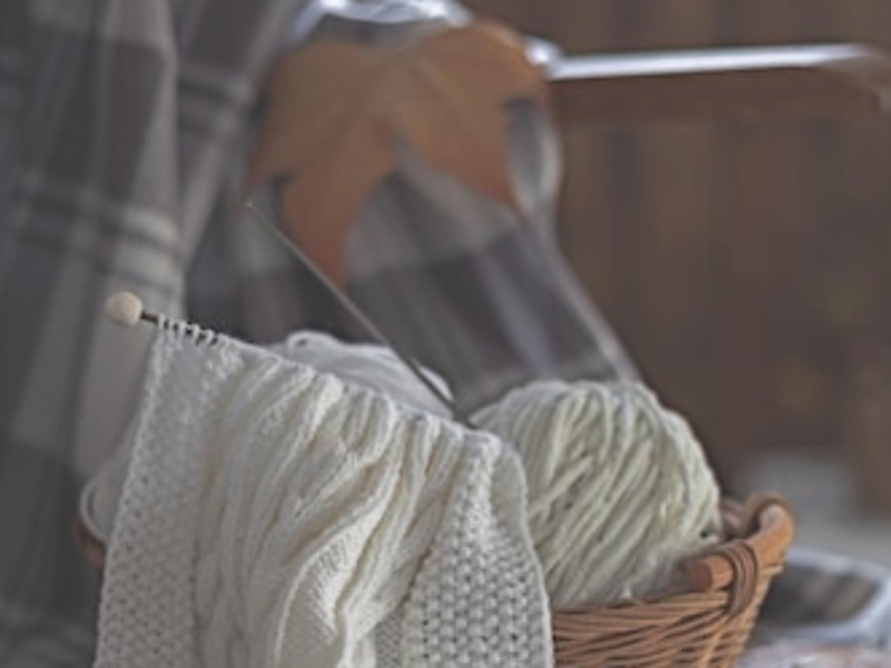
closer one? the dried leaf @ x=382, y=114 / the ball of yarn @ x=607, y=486 The ball of yarn
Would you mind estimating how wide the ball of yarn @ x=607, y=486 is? Around 0.3 ft
